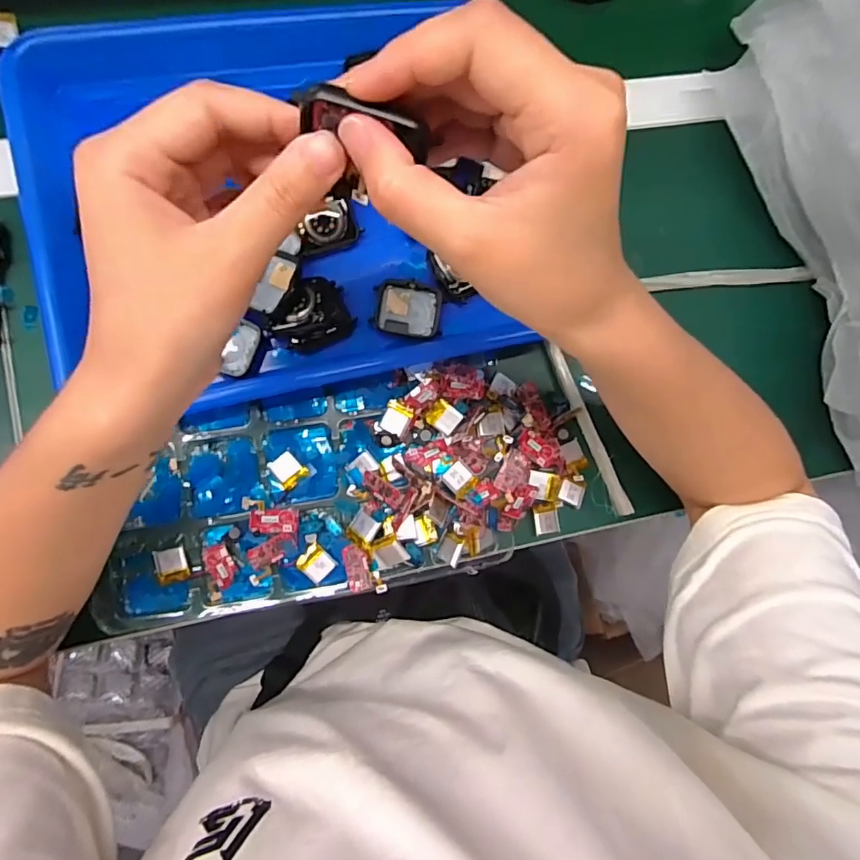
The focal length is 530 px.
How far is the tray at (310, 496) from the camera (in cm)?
34.7
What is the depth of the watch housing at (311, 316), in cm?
33.3
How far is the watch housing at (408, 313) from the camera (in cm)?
35.1
